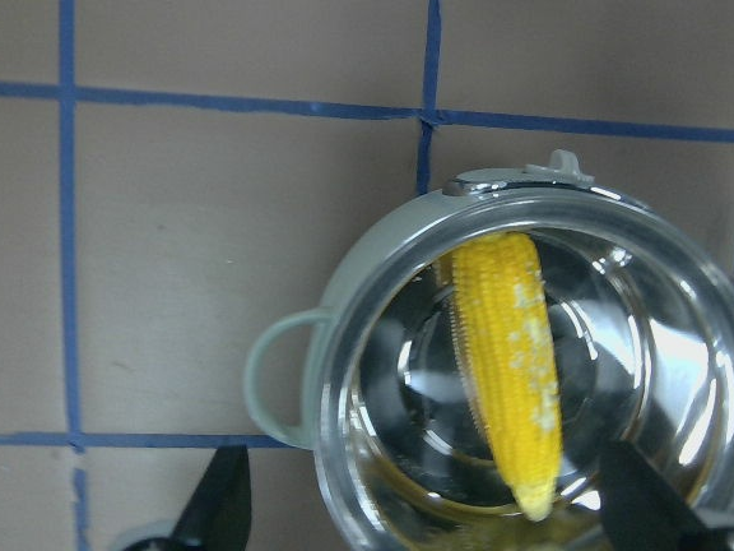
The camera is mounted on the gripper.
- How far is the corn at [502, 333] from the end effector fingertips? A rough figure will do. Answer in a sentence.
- That's about 8 inches.
